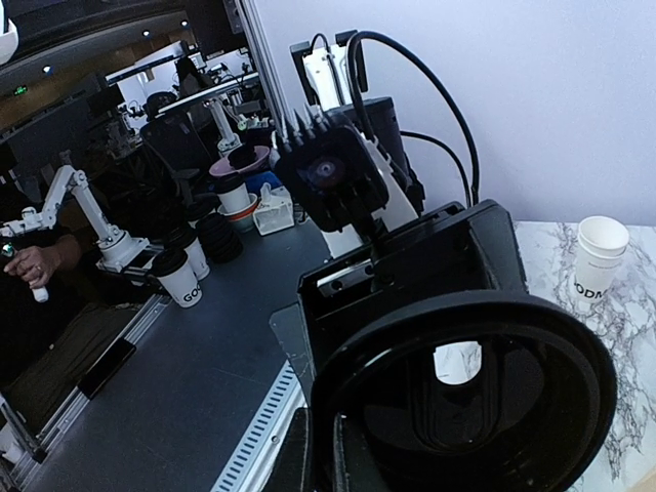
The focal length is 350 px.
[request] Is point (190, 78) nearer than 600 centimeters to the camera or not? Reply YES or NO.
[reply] YES
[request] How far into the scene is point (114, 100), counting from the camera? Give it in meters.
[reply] roughly 2.914 meters
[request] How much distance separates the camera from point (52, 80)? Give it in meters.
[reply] roughly 2.664 meters
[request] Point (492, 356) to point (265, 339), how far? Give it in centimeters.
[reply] roughly 56.7 centimeters
